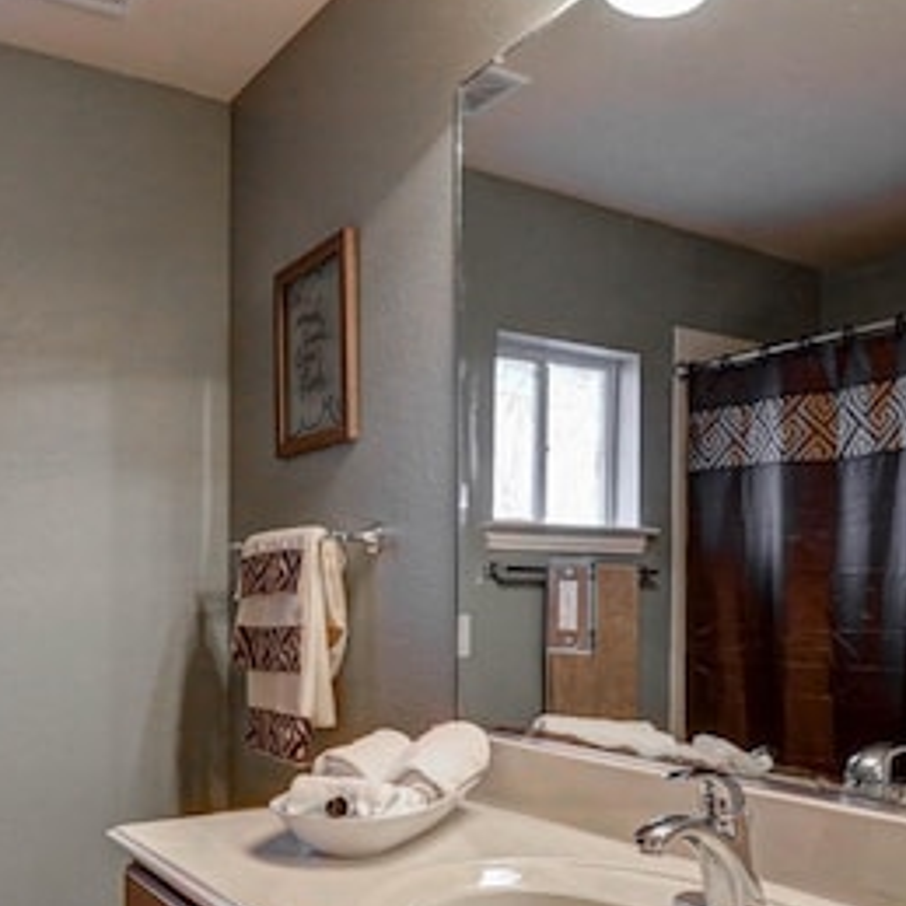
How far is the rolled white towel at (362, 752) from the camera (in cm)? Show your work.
Edges: (314, 760), (402, 769)
Physical size ≈ 13.2 cm
Size in pixels = √((402 − 314)² + (769 − 760)²) = 88 px
Focal length ≈ 990 px
Distance from the camera = focal length × physical size ÷ size in pixels = 990 × 13.2 ÷ 88 = 148.5 cm
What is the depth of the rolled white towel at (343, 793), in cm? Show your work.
Edges: (281, 795), (429, 801)
Physical size ≈ 20.0 cm
Size in pixels = √((429 − 281)² + (801 − 795)²) = 148 px
Distance from the camera = focal length × physical size ÷ size in pixels = 990 × 20.0 ÷ 148 = 133.8 cm
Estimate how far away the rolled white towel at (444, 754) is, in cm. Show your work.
Edges: (403, 759), (491, 759)
Physical size ≈ 13.1 cm
Size in pixels = 491 − 403 = 88 px
Distance from the camera = focal length × physical size ÷ size in pixels = 990 × 13.1 ÷ 88 = 147.4 cm
